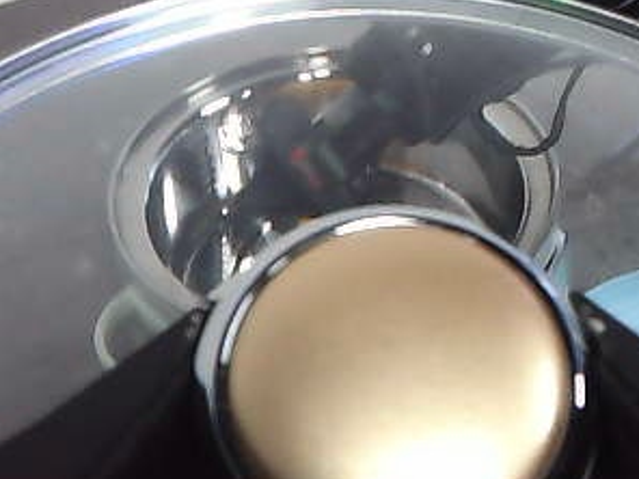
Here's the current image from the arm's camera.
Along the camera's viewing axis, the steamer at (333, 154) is 19.5 cm out.
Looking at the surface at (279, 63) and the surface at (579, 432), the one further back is the surface at (279, 63).
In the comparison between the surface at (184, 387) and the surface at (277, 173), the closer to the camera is the surface at (184, 387).
